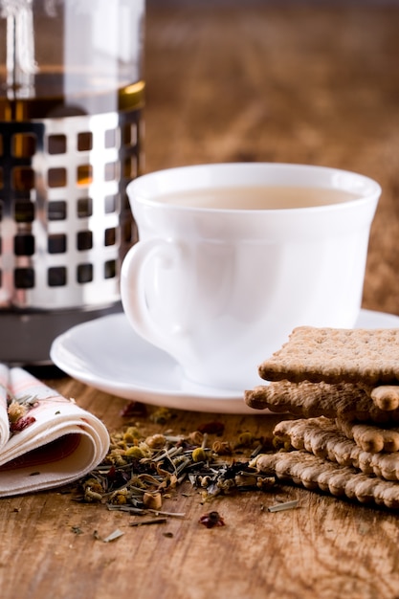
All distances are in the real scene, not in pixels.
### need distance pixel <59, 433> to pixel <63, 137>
Approx. 0.148 m.

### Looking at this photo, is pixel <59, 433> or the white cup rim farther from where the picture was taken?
The white cup rim.

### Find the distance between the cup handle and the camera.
Approx. 0.595 m.

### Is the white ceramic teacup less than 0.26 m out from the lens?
No.

